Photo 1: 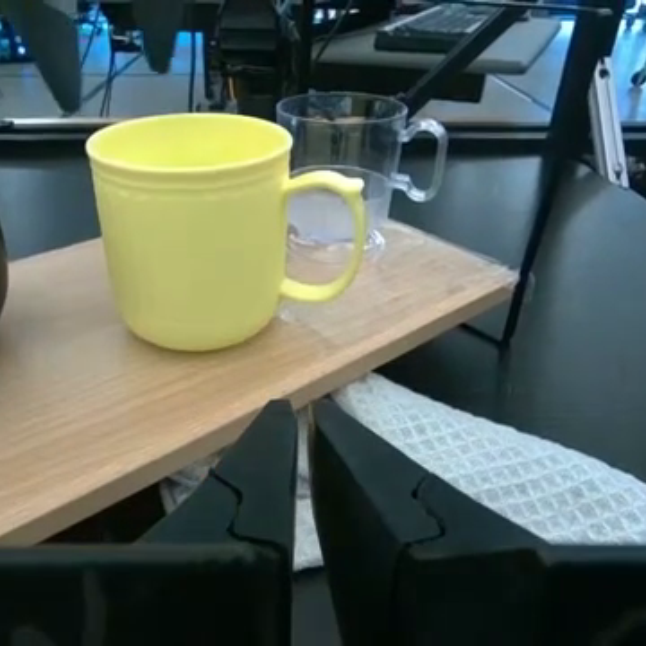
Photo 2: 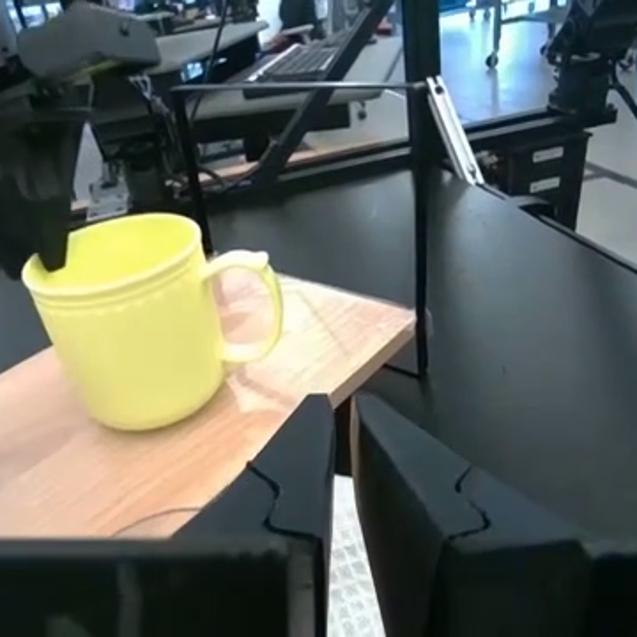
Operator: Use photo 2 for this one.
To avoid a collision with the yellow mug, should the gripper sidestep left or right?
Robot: right
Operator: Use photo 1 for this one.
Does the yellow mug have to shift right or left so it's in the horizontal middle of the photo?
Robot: right
